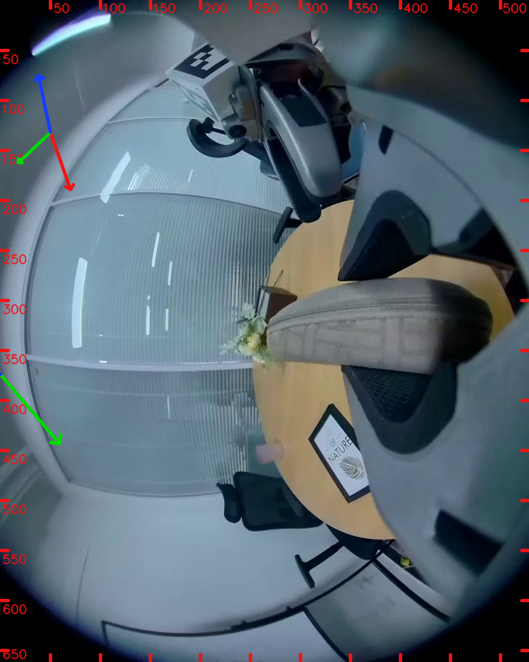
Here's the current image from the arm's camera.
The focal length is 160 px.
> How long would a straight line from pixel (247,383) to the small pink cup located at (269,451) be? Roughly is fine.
48cm
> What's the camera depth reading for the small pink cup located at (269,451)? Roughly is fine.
51cm
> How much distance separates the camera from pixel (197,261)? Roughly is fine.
83cm
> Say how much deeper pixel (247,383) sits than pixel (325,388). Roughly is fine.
60cm
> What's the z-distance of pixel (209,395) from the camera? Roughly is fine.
87cm
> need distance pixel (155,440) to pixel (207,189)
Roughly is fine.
164cm
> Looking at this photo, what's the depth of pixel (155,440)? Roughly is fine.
73cm
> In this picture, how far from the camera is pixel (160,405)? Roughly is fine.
76cm
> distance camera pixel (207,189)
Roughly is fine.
80cm
